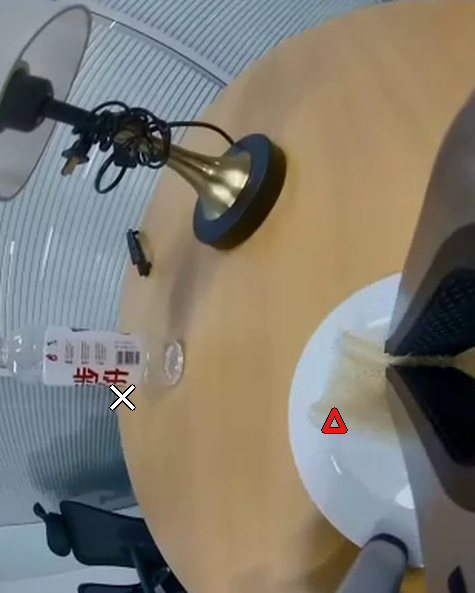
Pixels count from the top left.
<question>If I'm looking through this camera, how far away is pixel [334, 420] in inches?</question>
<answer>4.5 inches</answer>
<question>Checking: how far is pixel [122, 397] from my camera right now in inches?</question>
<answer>21.5 inches</answer>
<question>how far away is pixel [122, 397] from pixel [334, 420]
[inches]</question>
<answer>23.3 inches</answer>
